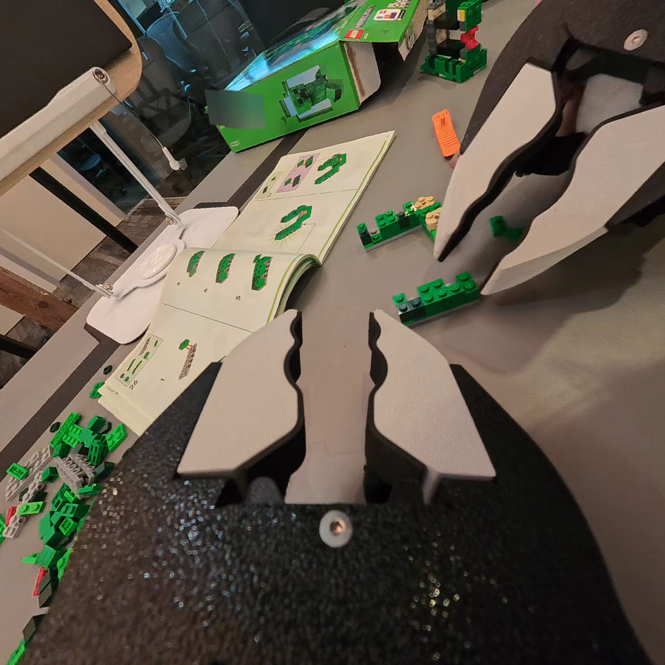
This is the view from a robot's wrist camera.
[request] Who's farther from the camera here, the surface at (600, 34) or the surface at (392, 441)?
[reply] The surface at (600, 34)
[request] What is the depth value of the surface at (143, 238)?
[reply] ~2544 millimeters
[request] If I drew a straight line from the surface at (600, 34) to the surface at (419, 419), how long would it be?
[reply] ~164 millimeters
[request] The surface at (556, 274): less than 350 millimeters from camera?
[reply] Yep
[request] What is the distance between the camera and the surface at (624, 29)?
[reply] ~105 millimeters
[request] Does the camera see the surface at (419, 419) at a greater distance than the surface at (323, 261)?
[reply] Nope
